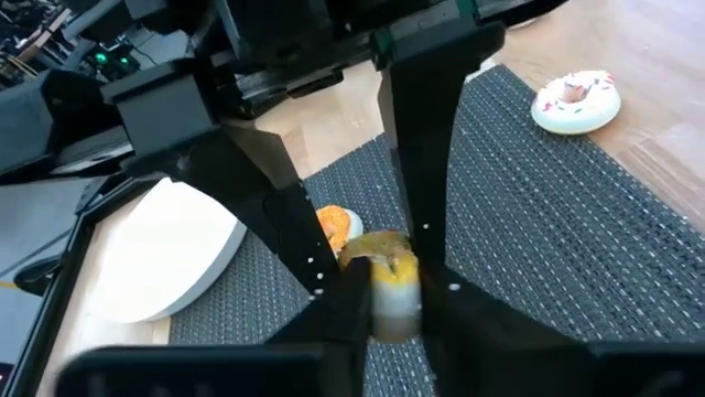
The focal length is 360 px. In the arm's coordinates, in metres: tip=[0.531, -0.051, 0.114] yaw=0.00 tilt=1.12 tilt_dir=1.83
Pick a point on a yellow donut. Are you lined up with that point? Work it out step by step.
Yellow donut: at (382, 289)
Spot straight below the gripper: (388, 264)
Offset right in the image ≈ 0.003 m
Offset up in the image ≈ -0.015 m
Image right, in the arm's axes = (cos(yaw), sin(yaw)) = (cos(0.00), sin(0.00)) = (1.000, 0.000)
Image up, in the arm's axes = (-sin(yaw), cos(yaw)) = (0.000, 1.000)
Move = offset right × image right + offset up × image up = 0.003 × (1.000, 0.000) + (-0.015) × (0.000, 1.000) = (0.003, -0.015) m
New position = tip + move = (0.531, -0.051) + (0.003, -0.015) = (0.534, -0.066) m
Length of the move = √(0.003² + (-0.015)²) = 0.015 m
Lined up (within 0.02 m)? 0.015 < 0.02, so yes
